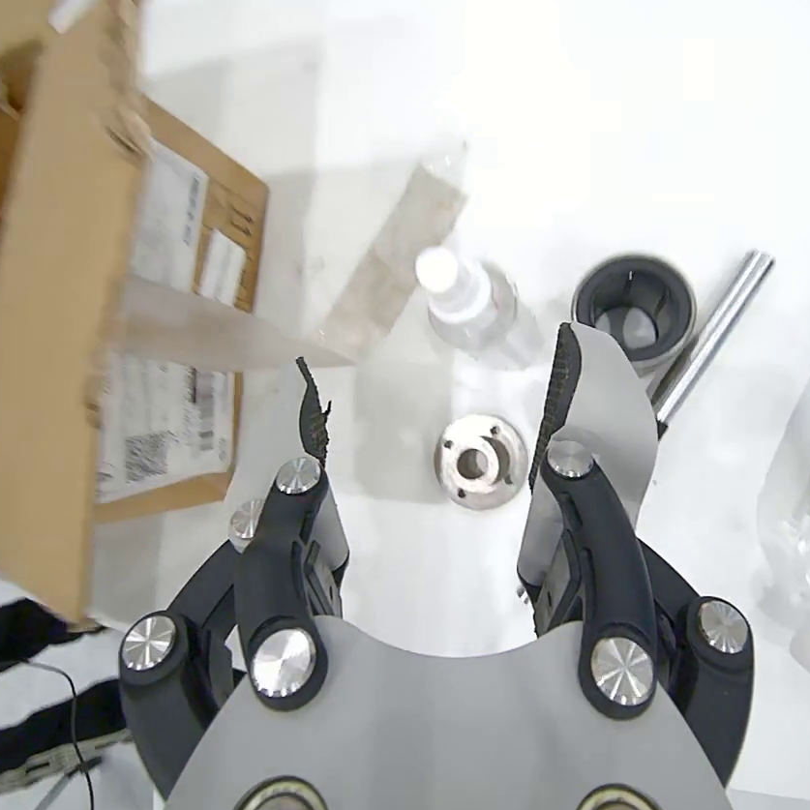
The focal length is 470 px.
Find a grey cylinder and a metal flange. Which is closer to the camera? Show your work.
Grey cylinder: pixel (639, 307), depth: about 22.0 cm
Metal flange: pixel (480, 458), depth: about 27.9 cm
Compare the depths: 22.0 < 27.9
Closer: grey cylinder
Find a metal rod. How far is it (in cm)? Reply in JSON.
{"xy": [714, 337], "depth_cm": 23.9}
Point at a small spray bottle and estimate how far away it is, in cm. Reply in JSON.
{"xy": [468, 303], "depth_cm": 17.0}
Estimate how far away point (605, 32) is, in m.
0.290
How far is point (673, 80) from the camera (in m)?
0.273
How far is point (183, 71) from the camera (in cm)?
40.2
